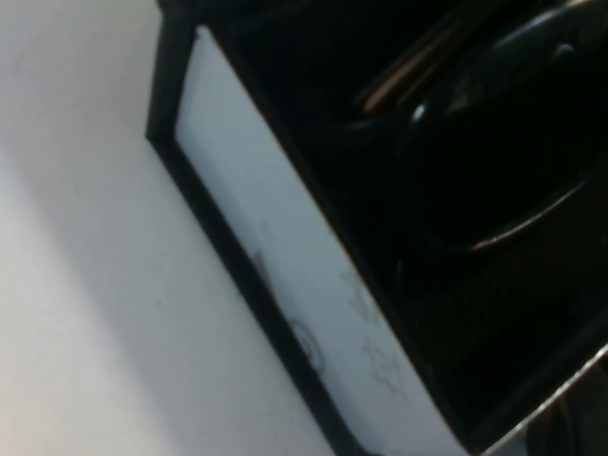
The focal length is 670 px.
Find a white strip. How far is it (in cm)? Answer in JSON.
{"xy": [290, 276], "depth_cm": 9.8}
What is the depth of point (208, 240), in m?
0.110
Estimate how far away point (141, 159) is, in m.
0.110
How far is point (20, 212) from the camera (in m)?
0.102
